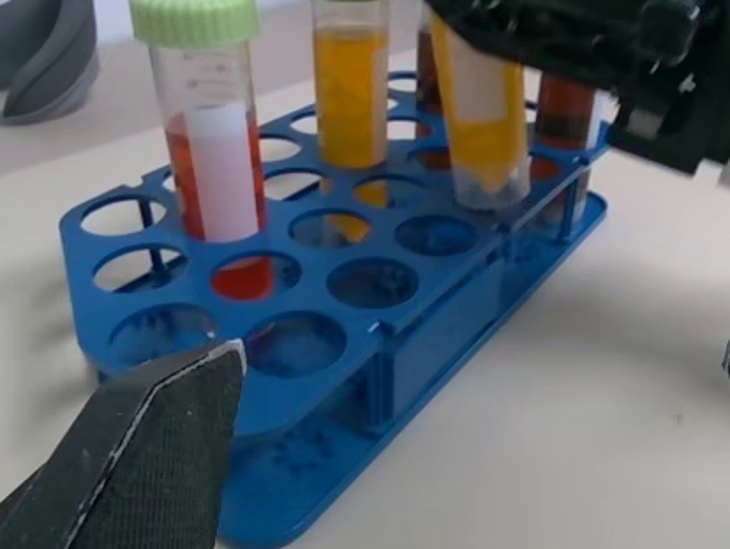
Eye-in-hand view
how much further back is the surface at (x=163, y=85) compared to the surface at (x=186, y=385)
13.8 cm.
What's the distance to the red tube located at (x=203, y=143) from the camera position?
22.8 cm.
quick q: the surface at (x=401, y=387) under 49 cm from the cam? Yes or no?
Yes.
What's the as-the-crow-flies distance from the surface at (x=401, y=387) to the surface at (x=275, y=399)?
5.9 cm.
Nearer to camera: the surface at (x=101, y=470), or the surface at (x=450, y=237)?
The surface at (x=101, y=470).
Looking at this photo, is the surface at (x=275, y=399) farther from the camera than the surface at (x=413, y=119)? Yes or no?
No.
